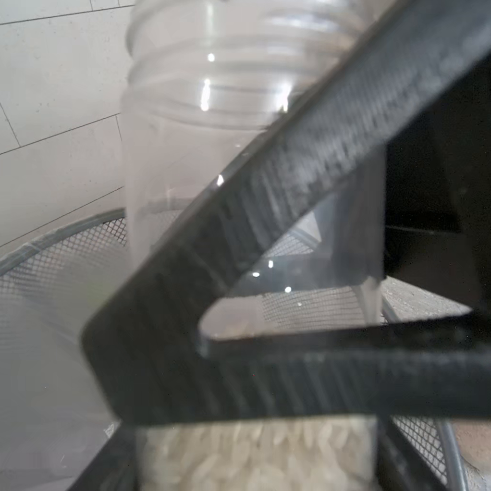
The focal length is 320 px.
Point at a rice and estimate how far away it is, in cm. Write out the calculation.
Location: (315, 453)
Opposite edges: (138, 453), (375, 453)
Size in pixels = 375 - 138 = 237 px
True size ~ 4.5 cm
Distance from the camera = focal length * true size / size in pixels = 320 * 4.5 / 237 = 6.1 cm
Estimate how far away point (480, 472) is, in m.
0.372
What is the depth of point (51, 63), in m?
0.404
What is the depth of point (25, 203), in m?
0.465
